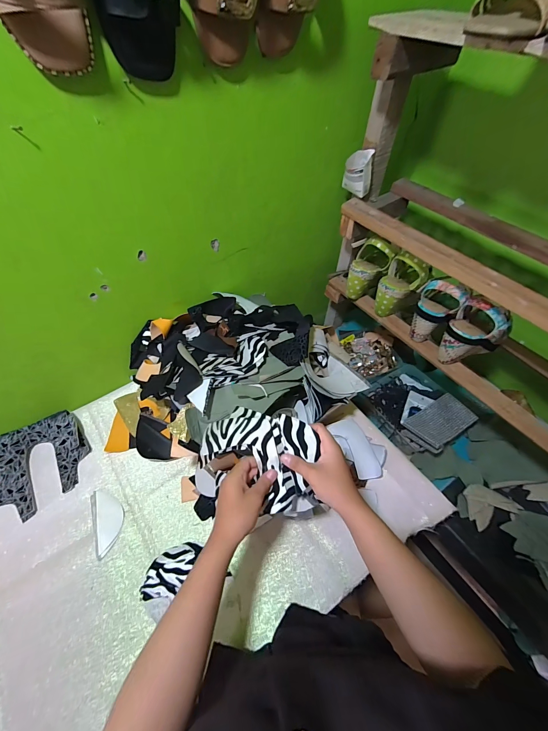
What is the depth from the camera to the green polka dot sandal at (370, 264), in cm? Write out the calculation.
Edges: (385, 240), (348, 298)
True size across the view ≈ 16.3 cm
Apparent size = √((385 − 348)² + (298 − 240)²) = 69 px
Focal length ≈ 310 px
Depth = focal length × true size / apparent size = 310 × 16.3 / 69 = 73.2 cm
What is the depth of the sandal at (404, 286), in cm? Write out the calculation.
Edges: (417, 257), (379, 317)
True size across the view ≈ 15.5 cm
Apparent size = √((417 − 379)² + (317 − 257)²) = 71 px
Depth = focal length × true size / apparent size = 310 × 15.5 / 71 = 67.7 cm
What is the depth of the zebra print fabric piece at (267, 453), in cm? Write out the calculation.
Edges: (197, 458), (319, 457)
True size across the view ≈ 18.7 cm
Apparent size = √((319 − 197)² + (458 − 457)²) = 122 px
Depth = focal length × true size / apparent size = 310 × 18.7 / 122 = 47.5 cm
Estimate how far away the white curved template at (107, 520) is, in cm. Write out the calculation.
Edges: (96, 490), (102, 558)
True size across the view ≈ 12.8 cm
Apparent size = √((102 − 96)² + (558 − 490)²) = 68 px
Depth = focal length × true size / apparent size = 310 × 12.8 / 68 = 58.4 cm
